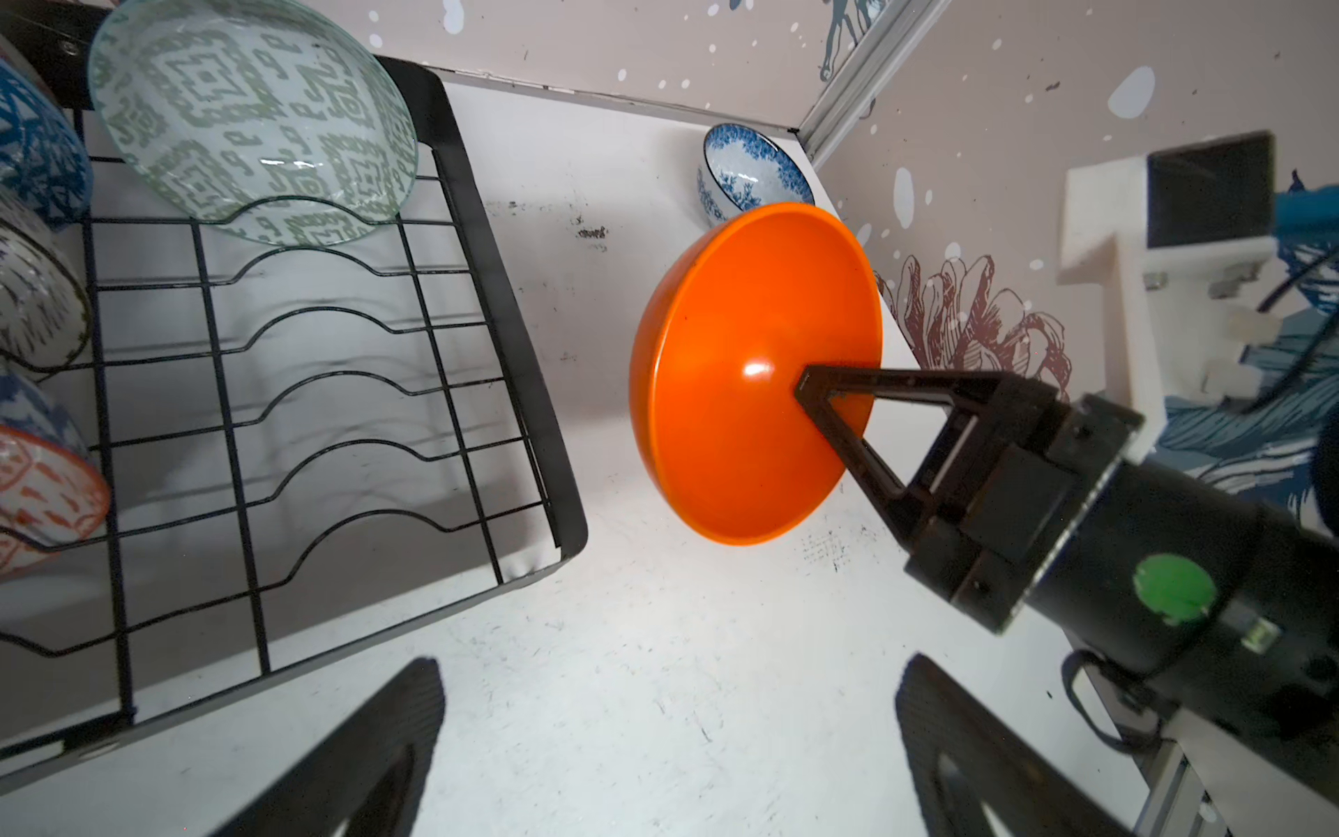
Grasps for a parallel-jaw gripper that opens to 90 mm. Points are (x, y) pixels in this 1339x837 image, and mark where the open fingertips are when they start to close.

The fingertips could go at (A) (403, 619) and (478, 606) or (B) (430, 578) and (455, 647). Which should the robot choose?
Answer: B

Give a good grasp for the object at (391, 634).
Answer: [[396, 598], [407, 660]]

